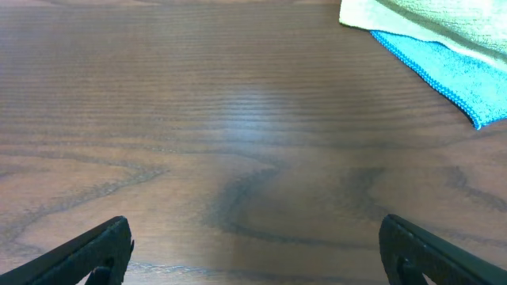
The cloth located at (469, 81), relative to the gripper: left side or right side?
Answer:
right
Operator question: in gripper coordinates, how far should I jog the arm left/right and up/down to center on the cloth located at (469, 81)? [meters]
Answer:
right by 0.183 meters, up by 0.028 meters
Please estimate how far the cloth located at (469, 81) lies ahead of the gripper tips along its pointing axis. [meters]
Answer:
0.146 meters
